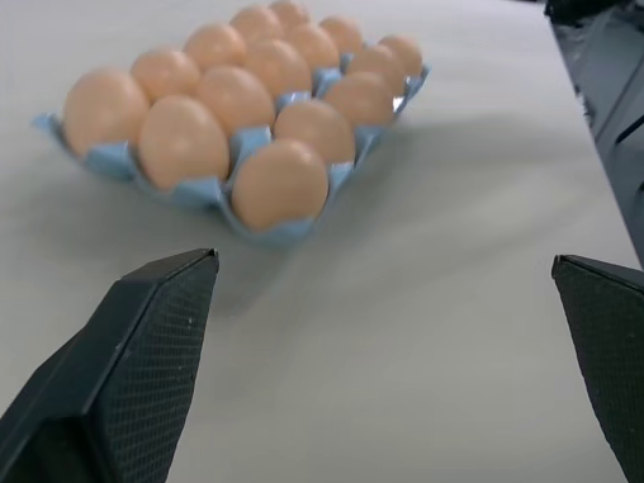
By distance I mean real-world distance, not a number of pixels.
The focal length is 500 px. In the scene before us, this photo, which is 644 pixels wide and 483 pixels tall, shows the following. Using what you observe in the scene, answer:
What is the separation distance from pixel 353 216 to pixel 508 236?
0.272 feet

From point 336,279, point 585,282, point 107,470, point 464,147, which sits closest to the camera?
point 107,470

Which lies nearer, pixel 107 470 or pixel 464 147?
pixel 107 470

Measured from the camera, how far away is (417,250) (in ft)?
0.776

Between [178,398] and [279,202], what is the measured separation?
13.6cm

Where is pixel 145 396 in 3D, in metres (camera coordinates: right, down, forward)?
(-0.024, 0.021, 0.069)

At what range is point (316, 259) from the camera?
0.731 ft

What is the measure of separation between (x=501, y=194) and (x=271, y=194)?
0.485 ft

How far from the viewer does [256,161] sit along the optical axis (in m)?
0.214

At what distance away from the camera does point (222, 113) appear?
23.4 centimetres

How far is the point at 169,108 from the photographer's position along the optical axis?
8.62 inches

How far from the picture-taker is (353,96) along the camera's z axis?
0.275 metres

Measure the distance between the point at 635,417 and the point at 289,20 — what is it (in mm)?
312

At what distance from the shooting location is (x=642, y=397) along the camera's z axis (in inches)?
2.74

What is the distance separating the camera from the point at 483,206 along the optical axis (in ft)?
0.901

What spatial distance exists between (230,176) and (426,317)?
0.105 m

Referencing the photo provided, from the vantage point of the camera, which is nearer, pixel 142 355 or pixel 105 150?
pixel 142 355

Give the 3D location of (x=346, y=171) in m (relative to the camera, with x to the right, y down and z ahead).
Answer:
(0.012, -0.034, 0.242)

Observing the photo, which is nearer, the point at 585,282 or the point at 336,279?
the point at 585,282

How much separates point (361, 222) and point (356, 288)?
0.156 feet

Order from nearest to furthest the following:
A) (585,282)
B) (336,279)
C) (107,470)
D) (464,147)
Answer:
1. (107,470)
2. (585,282)
3. (336,279)
4. (464,147)

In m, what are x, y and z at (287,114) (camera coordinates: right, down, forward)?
(-0.017, -0.061, 0.241)

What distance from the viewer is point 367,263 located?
0.736 feet
